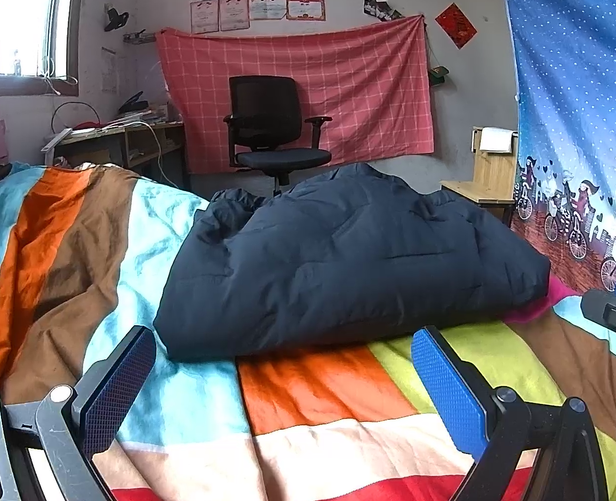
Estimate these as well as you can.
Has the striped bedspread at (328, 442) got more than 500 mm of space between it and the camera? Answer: no
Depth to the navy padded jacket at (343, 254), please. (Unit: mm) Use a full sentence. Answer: The camera sees the navy padded jacket at (343, 254) at a depth of 319 mm.
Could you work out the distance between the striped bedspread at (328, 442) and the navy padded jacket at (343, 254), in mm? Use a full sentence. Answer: Taking depth into account, the striped bedspread at (328, 442) and the navy padded jacket at (343, 254) are 188 mm apart.
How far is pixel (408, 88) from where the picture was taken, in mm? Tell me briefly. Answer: Pixel (408, 88) sits 1956 mm from the camera.
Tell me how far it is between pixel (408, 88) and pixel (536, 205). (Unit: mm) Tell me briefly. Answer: Going straight from pixel (408, 88) to pixel (536, 205) covers 1423 mm.
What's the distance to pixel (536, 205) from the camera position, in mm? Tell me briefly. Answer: Pixel (536, 205) has a depth from the camera of 980 mm.
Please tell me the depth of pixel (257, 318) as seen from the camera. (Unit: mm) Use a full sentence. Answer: Seen from the camera, pixel (257, 318) lies at a depth of 293 mm.
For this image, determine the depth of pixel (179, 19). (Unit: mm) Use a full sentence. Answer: In this image, the depth of pixel (179, 19) is roughly 1501 mm.
